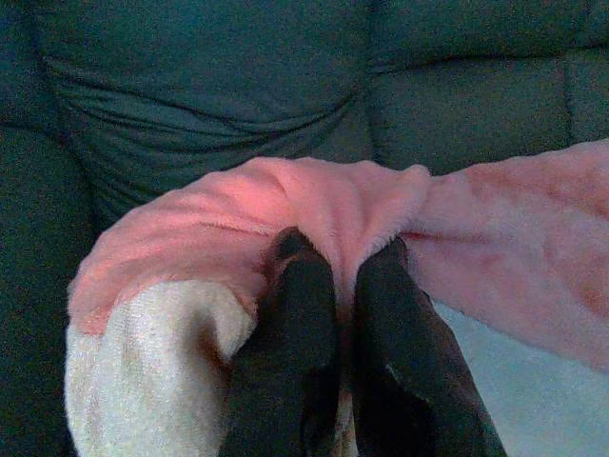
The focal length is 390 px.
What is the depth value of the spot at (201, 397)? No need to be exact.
6 cm
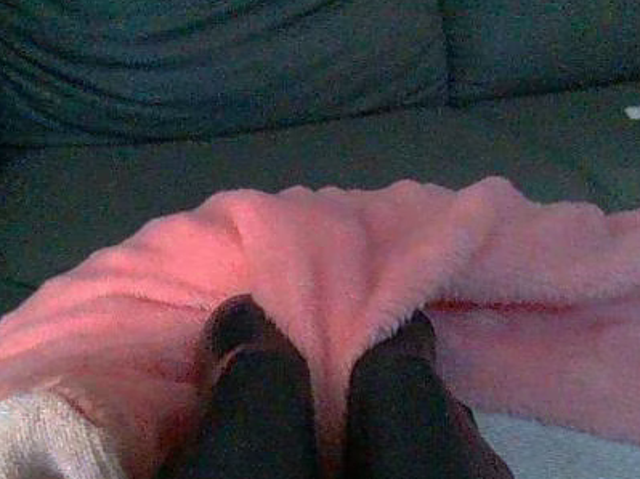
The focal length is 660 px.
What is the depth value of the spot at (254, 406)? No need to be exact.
7 cm
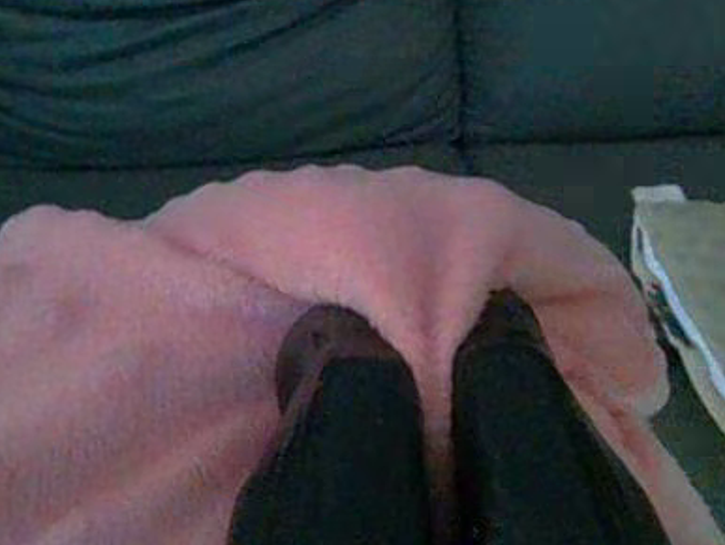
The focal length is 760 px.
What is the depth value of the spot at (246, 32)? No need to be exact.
63 cm
